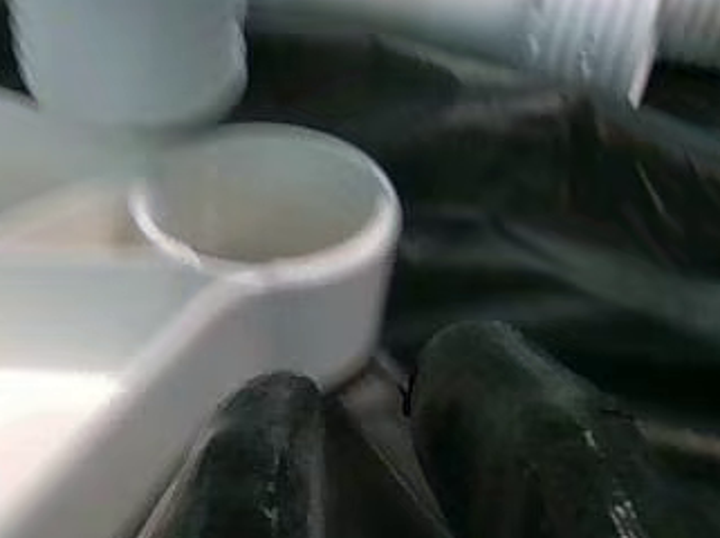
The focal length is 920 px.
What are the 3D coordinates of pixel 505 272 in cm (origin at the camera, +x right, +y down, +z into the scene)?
(3.3, 0.1, 21.0)

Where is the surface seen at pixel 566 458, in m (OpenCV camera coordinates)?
(0.016, 0.014, 0.070)

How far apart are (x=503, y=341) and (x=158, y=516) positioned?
0.040 m

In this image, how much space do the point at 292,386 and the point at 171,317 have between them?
67 mm

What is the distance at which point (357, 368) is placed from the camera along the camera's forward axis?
0.182 metres

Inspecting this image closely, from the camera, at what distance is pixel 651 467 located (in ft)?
0.234

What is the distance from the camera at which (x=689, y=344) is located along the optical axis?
0.195 meters

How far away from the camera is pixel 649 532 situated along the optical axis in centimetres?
6.3

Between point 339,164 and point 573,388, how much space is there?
0.377 feet

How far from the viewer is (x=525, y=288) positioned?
0.679 ft

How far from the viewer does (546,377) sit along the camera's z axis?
0.085m

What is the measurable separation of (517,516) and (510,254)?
0.483 feet

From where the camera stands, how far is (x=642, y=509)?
0.065 meters

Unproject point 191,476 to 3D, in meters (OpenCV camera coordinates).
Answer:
(-0.014, 0.018, 0.078)

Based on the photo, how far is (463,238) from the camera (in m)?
0.218

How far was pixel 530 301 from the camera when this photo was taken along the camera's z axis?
20.4 centimetres
